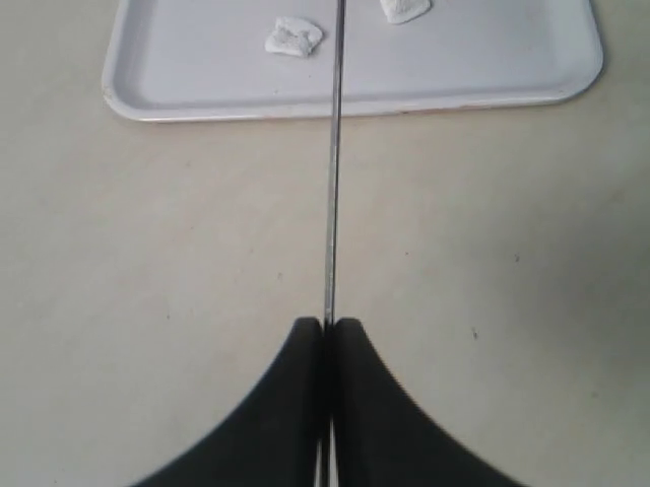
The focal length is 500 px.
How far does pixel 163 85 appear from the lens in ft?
0.91

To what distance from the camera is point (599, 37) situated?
0.26 metres

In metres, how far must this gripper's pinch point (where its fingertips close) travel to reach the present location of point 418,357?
0.10

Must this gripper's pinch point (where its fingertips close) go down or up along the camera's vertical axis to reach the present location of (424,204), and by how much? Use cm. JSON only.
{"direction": "up", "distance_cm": 4.0}

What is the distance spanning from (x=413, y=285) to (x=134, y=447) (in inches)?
5.27

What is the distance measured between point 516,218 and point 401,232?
0.05 m

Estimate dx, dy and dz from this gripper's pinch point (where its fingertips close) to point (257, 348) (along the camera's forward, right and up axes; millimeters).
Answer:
(97, -30, -23)

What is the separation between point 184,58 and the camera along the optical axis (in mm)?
284

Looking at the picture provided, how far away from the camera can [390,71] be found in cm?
26.6

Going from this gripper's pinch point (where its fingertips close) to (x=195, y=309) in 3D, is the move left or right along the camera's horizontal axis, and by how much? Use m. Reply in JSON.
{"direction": "left", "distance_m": 0.059}

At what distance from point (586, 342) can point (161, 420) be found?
0.18 meters

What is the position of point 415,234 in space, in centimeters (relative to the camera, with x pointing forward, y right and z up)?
(23.0, 4.3, -0.6)

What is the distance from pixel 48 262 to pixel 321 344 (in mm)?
194

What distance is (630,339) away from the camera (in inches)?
8.00

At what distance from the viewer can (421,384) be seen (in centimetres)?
20.4

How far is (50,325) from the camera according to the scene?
23.1cm

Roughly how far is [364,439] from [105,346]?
187mm

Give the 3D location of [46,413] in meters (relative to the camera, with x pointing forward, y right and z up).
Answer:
(0.215, -0.118, -0.082)

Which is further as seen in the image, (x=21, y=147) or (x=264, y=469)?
(x=21, y=147)

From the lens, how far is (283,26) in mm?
283

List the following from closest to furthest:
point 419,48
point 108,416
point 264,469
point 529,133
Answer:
point 264,469, point 108,416, point 529,133, point 419,48

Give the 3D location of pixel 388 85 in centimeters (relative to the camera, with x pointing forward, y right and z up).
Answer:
(26.3, 3.4, 7.1)

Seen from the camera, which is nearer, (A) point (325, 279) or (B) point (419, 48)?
(A) point (325, 279)

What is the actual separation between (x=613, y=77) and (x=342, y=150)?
0.462 ft

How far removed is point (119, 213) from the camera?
0.25 m

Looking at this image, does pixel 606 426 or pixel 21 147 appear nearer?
pixel 606 426

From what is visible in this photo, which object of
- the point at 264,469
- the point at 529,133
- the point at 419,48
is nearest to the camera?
the point at 264,469
